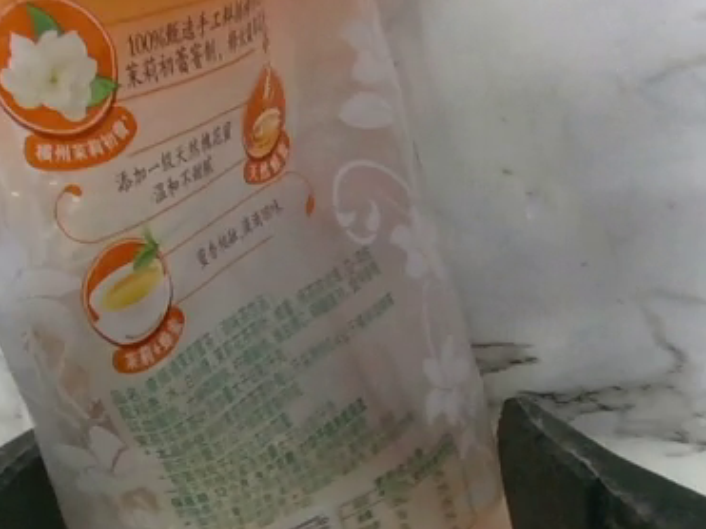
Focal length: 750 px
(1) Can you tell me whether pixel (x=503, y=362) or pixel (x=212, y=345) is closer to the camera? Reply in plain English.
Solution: Pixel (x=212, y=345), it seems.
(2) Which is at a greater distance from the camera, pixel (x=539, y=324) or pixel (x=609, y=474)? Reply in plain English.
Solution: Pixel (x=539, y=324) lies farther out.
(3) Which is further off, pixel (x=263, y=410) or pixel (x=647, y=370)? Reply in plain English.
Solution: It's pixel (x=647, y=370).
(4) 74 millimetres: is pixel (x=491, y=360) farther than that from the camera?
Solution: yes
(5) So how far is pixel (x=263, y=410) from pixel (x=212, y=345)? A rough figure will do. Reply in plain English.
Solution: Approximately 13 millimetres.
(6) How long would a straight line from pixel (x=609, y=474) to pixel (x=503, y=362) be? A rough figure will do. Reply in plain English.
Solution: I get 47 millimetres.
